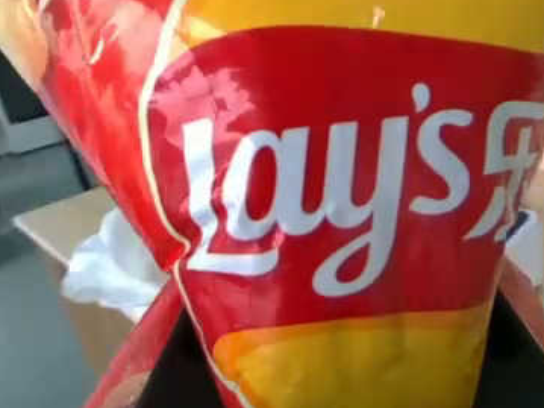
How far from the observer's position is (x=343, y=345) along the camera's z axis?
0.062 meters

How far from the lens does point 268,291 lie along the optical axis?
6.1cm

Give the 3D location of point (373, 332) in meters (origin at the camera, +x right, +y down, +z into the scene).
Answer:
(0.013, 0.017, 0.062)

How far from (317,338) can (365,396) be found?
0.011m

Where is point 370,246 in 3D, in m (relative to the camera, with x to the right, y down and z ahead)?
(0.012, 0.005, 0.060)

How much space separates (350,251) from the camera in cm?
6.0

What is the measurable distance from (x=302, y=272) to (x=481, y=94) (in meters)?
0.030

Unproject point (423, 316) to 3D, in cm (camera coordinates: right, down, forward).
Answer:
(2.0, 1.5, 6.3)

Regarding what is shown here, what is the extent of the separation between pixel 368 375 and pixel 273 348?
0.53 inches

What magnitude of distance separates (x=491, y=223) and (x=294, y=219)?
0.026m

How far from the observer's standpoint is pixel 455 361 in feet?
0.216

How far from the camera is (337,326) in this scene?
62mm

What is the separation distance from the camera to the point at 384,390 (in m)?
0.065

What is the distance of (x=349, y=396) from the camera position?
2.54 inches

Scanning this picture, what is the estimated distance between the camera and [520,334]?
3.27 inches

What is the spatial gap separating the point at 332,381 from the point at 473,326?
0.021 m

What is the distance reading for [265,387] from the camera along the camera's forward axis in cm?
6.5

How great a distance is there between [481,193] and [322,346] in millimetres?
28
